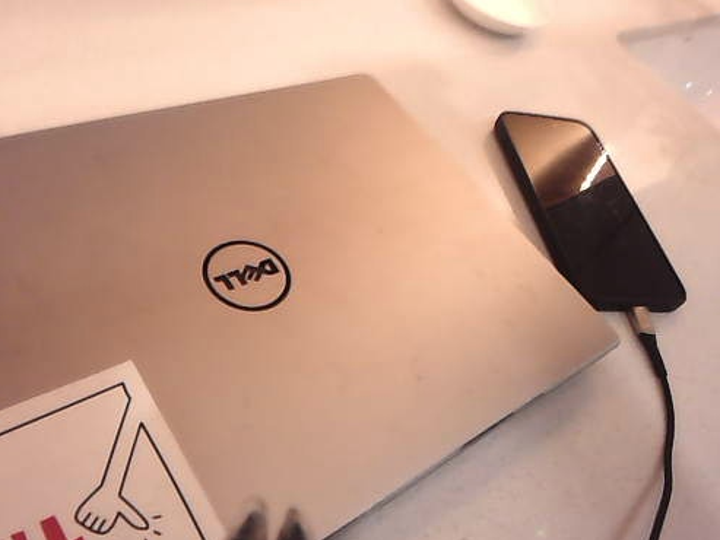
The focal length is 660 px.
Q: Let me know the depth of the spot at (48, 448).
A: About 22.4 cm.
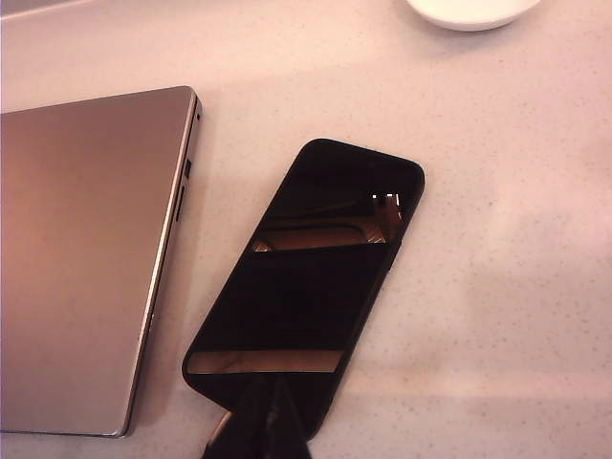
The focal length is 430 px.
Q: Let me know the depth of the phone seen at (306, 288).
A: About 23.4 cm.
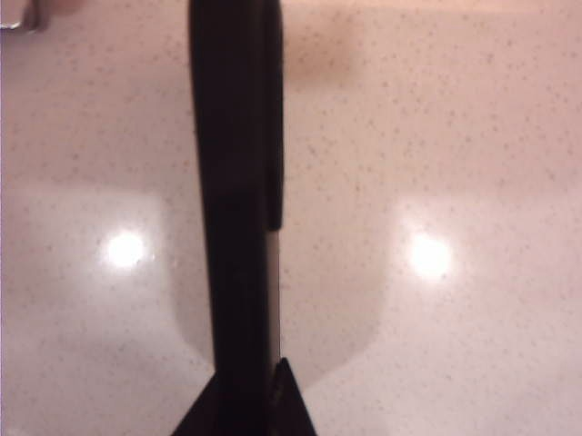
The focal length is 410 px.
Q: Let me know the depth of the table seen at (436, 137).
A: About 14.5 cm.
